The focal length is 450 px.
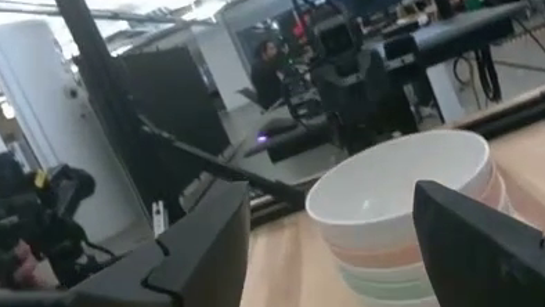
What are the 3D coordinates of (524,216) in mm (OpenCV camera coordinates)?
(276, 69, 485)

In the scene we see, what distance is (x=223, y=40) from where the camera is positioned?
4952 millimetres

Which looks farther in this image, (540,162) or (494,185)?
(540,162)

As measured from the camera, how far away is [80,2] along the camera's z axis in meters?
0.716

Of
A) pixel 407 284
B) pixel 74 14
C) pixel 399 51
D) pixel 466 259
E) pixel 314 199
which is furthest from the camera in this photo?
pixel 74 14

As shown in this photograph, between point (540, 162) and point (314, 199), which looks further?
point (540, 162)

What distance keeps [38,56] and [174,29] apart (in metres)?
1.430

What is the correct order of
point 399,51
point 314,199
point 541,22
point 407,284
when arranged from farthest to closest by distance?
point 541,22 > point 399,51 > point 314,199 > point 407,284

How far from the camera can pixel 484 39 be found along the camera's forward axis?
1.090 metres

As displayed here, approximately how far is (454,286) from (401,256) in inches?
8.79

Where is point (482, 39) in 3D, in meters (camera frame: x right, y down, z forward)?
(0.526, -0.286, 1.089)

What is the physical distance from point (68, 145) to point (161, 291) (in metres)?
4.477

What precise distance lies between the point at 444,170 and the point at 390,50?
0.802ft

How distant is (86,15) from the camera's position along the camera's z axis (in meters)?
0.722

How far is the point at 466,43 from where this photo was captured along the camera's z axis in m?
1.088

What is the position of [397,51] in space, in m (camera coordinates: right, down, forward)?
(0.164, -0.133, 0.575)

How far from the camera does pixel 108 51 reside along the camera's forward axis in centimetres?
75.9

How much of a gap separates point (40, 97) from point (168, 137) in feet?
12.390

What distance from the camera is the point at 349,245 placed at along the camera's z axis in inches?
12.62

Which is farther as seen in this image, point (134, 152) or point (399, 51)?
point (134, 152)

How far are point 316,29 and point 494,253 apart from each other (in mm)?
569

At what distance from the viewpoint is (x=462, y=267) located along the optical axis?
3.35 inches

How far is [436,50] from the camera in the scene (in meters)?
1.088
